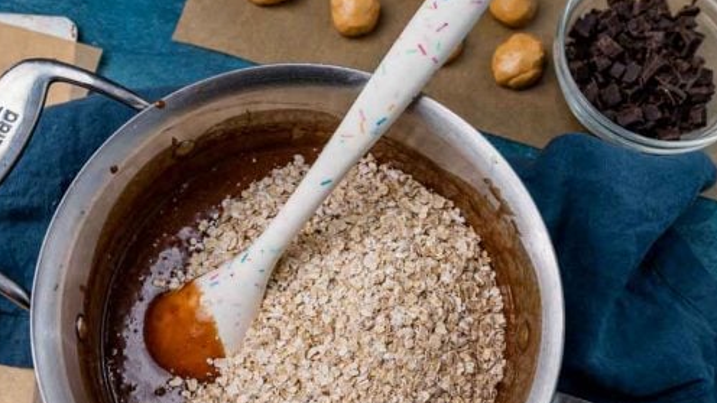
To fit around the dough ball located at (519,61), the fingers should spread 29 mm.
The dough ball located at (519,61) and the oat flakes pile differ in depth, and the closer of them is the oat flakes pile.
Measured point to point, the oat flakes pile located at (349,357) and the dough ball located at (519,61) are 192 mm apart.
